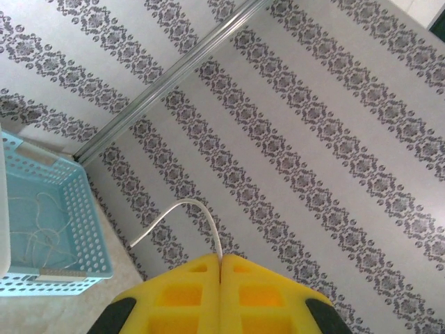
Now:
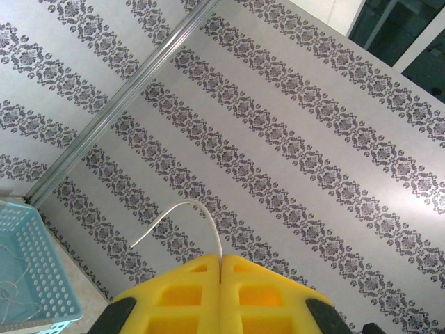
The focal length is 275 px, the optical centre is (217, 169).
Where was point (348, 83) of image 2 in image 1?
[422, 84]
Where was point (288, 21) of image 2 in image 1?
[365, 8]
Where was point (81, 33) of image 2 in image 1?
[147, 0]
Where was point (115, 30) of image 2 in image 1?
[180, 1]
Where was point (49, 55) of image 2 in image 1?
[115, 20]
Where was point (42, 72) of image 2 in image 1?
[106, 36]
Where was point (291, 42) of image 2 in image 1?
[364, 32]
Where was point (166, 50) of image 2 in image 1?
[227, 28]
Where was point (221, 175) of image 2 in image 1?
[264, 164]
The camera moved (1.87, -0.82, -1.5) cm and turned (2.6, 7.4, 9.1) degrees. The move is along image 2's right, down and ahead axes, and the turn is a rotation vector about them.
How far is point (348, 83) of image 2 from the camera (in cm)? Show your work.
In image 1: (422, 84)
Lens distortion: small
With the camera's turn undone = (422, 84) rotated by (-2.6, -7.4, -9.1) degrees = (356, 78)
Shift in x = 356 − 348 = 8 px, too small to triangulate
Depth by eye ≈ 72.3 cm
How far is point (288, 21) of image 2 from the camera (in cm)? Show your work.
In image 1: (365, 8)
Lens distortion: small
With the camera's turn undone = (365, 8) rotated by (-2.6, -7.4, -9.1) degrees = (295, 15)
Shift in x = 295 − 288 = 7 px, too small to triangulate
Depth by eye ≈ 77.6 cm
